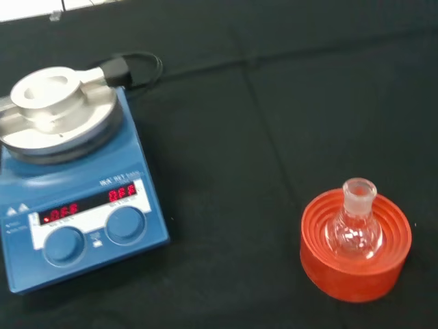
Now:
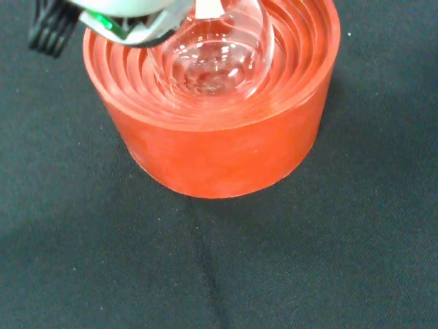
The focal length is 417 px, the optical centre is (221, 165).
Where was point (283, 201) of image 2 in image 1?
[382, 308]
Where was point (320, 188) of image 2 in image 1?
[400, 303]
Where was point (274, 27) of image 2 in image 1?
[381, 227]
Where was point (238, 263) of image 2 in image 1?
out of view
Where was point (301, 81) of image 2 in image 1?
[394, 257]
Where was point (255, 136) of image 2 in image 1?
[374, 278]
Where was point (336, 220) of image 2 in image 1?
[407, 320]
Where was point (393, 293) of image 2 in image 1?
out of view
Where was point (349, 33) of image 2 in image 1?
[415, 224]
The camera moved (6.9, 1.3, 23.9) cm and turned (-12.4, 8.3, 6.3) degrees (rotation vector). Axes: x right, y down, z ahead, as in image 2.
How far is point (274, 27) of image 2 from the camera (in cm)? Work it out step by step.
In image 1: (381, 227)
Lens distortion: small
Corrected for the turn = (381, 227) rotated by (12.4, -8.3, -6.3) degrees = (315, 122)
Parallax in y = 122 - 27 = 95 px
Pixels from centre = 122 - 165 = -43 px
Depth = (focal length * move down - pixels from centre * move ahead) / parallax = (417 * 1.3 - (-43) * 23.9) / 95 = (542.1 - (-1027.7)) / 95 = 1569.8 / 95 = 16.5 cm
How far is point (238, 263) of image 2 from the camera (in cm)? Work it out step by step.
In image 1: out of view, so can't triangulate
Depth by eye ~ 16.1 cm
